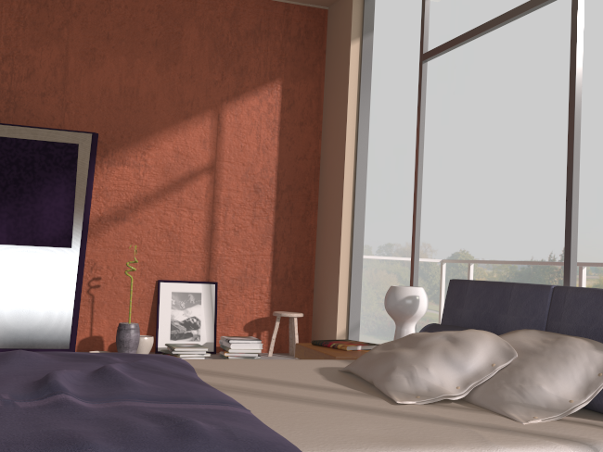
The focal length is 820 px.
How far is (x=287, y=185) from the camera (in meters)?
6.72

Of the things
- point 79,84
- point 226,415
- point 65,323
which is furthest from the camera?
point 79,84

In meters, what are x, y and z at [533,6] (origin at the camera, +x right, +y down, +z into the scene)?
(1.20, -1.13, 4.16)

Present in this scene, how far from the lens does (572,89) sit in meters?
3.74

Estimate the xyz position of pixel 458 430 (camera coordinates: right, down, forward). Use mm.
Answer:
(422, 548, 2195)

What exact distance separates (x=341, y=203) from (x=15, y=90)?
2531 mm

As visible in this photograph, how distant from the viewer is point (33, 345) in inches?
222

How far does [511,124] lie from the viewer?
22.5 meters

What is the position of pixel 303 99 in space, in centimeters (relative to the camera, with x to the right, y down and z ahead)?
(2, -105, 679)

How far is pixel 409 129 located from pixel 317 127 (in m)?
17.1

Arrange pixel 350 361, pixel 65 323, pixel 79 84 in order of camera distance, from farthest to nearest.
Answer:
pixel 79 84
pixel 65 323
pixel 350 361

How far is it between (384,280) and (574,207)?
1996cm

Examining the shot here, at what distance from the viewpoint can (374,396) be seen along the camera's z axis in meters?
2.71

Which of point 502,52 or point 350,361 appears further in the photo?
point 502,52

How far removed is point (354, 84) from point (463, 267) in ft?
56.1

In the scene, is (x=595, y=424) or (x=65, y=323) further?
(x=65, y=323)

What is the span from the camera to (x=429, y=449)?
1.96 meters

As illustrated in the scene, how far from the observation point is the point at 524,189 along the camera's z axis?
2226 centimetres

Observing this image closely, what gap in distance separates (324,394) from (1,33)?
4495 mm

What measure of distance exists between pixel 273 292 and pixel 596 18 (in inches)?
721

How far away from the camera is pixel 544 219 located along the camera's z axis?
2202 centimetres

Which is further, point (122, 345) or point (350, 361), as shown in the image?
point (122, 345)

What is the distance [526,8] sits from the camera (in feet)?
13.9
